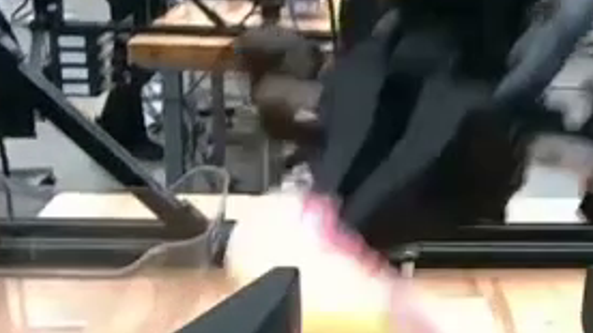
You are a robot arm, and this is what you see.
(1) Is the point at <381, 155> set back farther from the camera than the point at <108, 175>? (yes/no)
Solution: No
(2) How far away does the point at <357, 194> sit from the point where this was shot? Reply in plain English.
Solution: Roughly 22.6 centimeters from the viewpoint.
(3) Between the point at <117, 319> and the point at <134, 22>, how much farther out is the latter? Reply in plain English.
Solution: 150.9 centimeters.
(4) Compute the depth of the point at <273, 293> in camera coordinates. Reply in plain English.
Solution: The camera is 9.5 centimeters from the point at <273, 293>.
(5) What's the range from the camera to the point at <235, 312>? Reply in plain English.
Solution: The camera is 8.9 centimeters from the point at <235, 312>.
(6) How far off is the point at <381, 155> from the point at <134, 22>? Reply in plain English.
Solution: That's roughly 190.5 centimeters.
(7) Between the point at <235, 312> and the point at <273, 293>, what's the distance? Reply in plain English.
Solution: Somewhere around 0.8 centimeters.
